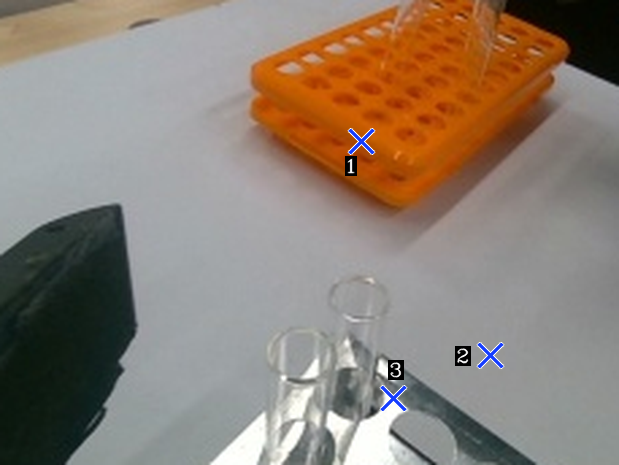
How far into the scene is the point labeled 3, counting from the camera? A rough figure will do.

7 in

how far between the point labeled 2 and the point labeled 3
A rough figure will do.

5 in

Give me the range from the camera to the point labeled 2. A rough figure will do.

11 in

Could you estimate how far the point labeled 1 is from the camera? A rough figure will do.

13 in

